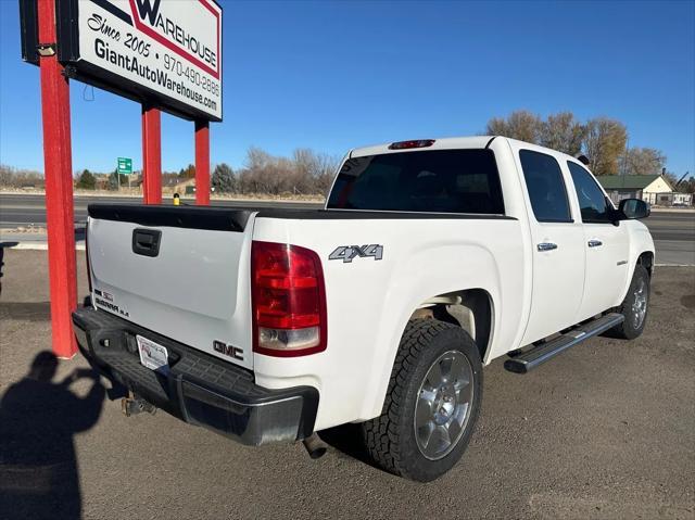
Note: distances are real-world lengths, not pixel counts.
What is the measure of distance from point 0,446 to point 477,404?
2.99 metres

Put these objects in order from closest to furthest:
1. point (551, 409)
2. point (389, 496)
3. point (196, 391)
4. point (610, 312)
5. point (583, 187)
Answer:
point (196, 391), point (389, 496), point (551, 409), point (583, 187), point (610, 312)

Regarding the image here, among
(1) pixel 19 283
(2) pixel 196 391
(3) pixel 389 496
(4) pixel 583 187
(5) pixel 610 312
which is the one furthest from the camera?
(1) pixel 19 283

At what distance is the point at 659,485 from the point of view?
9.46 feet

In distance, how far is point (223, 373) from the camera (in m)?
2.31

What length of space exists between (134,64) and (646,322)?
22.9 feet

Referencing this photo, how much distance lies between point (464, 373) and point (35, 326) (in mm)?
5013

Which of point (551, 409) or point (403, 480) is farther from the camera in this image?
point (551, 409)

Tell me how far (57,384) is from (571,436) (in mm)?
4029

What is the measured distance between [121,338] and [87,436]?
0.82 m

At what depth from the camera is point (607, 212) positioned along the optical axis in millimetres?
4953

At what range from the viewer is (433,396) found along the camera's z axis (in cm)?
286

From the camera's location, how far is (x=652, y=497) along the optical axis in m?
2.77

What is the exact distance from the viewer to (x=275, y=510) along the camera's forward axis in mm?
2627

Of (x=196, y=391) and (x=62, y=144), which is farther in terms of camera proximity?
(x=62, y=144)

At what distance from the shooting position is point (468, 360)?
3.04 meters

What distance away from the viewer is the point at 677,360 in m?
5.17

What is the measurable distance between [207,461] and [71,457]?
0.84m

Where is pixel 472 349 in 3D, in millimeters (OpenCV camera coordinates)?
(749, 532, 3023)

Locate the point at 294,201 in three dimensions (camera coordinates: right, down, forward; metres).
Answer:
(-5.45, -6.07, 52.38)

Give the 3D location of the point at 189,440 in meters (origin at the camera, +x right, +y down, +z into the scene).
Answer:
(-1.04, 1.19, 3.33)

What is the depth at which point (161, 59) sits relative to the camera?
6.01m

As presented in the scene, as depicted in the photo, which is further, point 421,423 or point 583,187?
point 583,187
